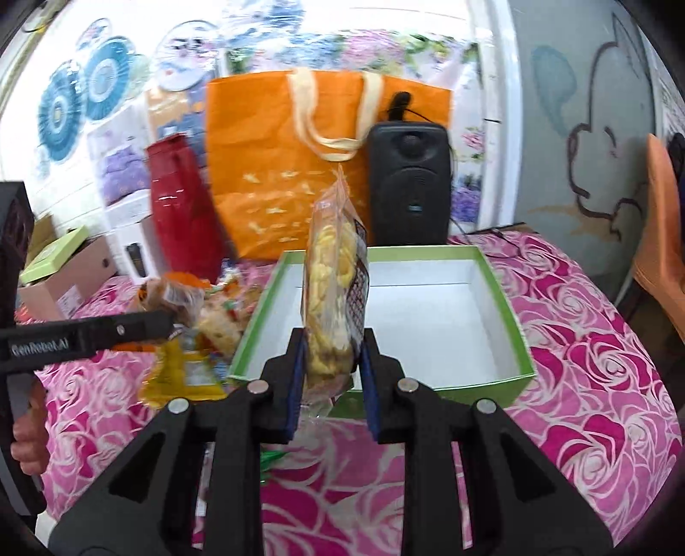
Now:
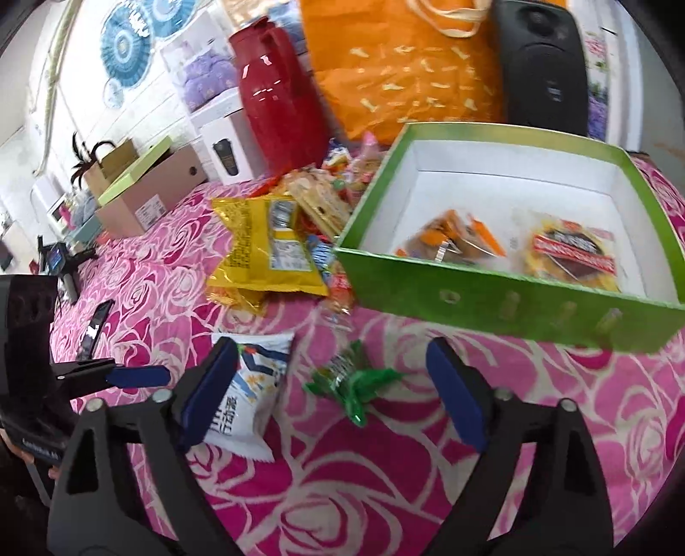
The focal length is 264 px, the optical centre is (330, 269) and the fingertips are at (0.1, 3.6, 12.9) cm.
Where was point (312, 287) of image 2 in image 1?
[217, 396]
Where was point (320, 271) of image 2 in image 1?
[221, 383]
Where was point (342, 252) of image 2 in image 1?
[234, 378]
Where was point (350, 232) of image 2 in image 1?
[239, 362]
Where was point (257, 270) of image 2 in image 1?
[177, 386]
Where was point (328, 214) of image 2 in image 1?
[223, 338]
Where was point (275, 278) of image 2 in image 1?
[191, 391]
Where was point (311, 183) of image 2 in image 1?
[209, 312]
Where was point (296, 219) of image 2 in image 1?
[200, 343]
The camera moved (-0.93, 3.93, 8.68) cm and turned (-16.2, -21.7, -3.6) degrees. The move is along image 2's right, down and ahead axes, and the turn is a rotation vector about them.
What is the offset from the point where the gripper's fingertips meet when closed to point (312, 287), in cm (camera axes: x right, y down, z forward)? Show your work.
In image 1: (217, 396)
Lens distortion: too large to triangulate
Depth ≈ 20.5 cm
Right of the camera = (x - centre x) · depth / focal length = (312 - 330) · 20.5 / 264 = -1.4 cm
Down from the camera = (y - centre y) · depth / focal length = (287 - 269) · 20.5 / 264 = 1.4 cm
Offset = (right, down, depth) - fingertips = (-1.4, 1.4, 20.5) - (0.1, 3.6, 12.9) = (-1.5, -2.2, 7.6) cm
Between the fingers? no
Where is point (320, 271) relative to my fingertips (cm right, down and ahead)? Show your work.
In image 1: (221, 383)
Lens distortion: too large to triangulate
Depth ≈ 22.0 cm
Right of the camera = (x - centre x) · depth / focal length = (320 - 330) · 22.0 / 264 = -0.8 cm
Down from the camera = (y - centre y) · depth / focal length = (271 - 269) · 22.0 / 264 = 0.2 cm
Offset = (right, down, depth) - fingertips = (-0.8, 0.2, 22.0) - (0.1, 3.6, 12.9) = (-0.9, -3.4, 9.1) cm
Between the fingers? no
